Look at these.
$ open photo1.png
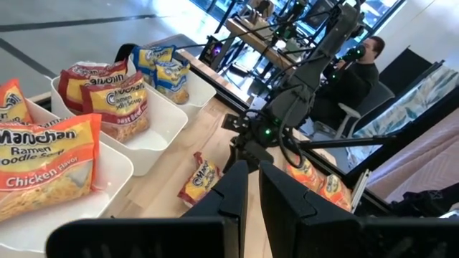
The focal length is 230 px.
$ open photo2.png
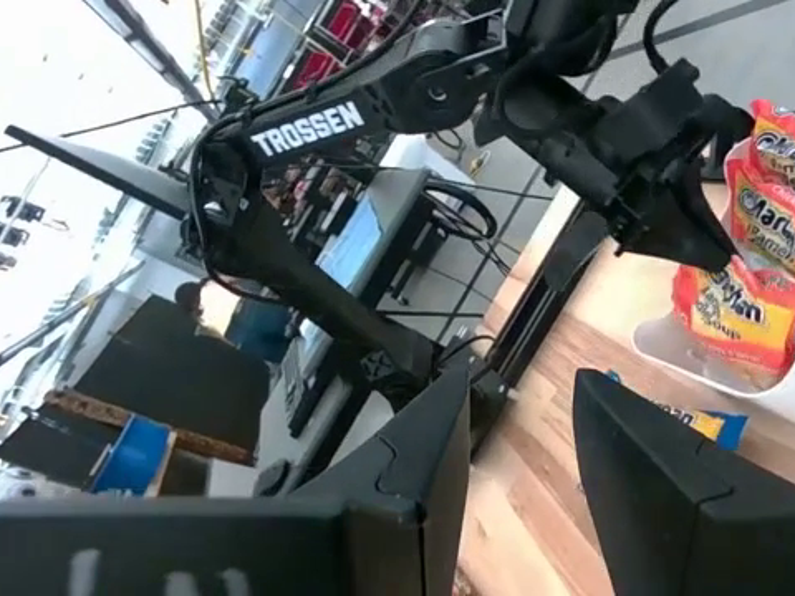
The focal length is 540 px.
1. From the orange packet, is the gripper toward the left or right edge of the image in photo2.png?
left
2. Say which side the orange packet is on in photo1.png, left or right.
left
